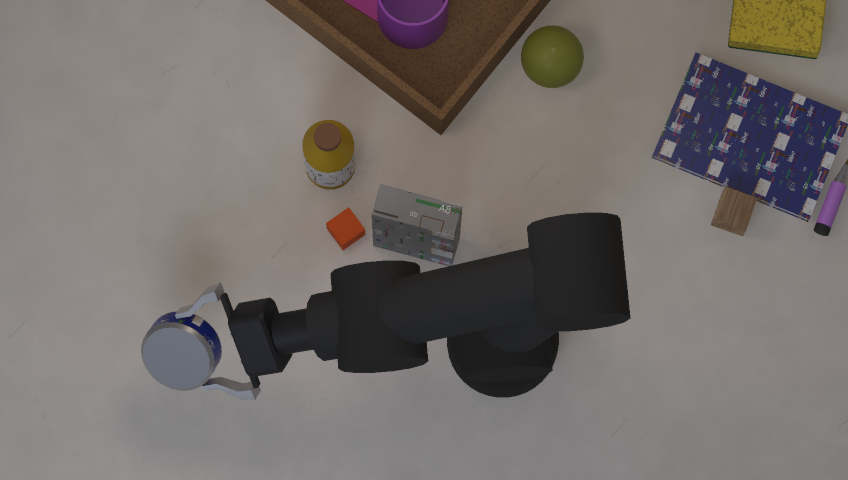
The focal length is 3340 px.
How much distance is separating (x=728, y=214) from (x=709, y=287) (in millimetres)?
89

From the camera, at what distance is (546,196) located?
3.863 m

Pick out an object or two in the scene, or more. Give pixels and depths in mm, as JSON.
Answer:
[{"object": "marker", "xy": [832, 202], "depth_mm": 3845}, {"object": "bottle", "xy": [329, 154], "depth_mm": 3742}]

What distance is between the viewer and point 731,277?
384.5cm

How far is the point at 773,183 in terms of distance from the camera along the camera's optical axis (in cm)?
385.2

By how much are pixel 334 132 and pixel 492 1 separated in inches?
11.86

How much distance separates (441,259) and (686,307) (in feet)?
0.944

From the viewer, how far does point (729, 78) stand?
152.63 inches

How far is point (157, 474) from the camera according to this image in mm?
3797

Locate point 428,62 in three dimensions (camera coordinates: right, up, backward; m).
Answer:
(0.005, 0.207, -3.891)

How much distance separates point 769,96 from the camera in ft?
12.706

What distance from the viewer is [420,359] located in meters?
3.578

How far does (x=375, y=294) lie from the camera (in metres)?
3.559

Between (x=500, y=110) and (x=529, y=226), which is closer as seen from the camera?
(x=529, y=226)

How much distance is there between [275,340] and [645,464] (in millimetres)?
473

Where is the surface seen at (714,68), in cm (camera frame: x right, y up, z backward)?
(33.7, 19.9, -387.9)
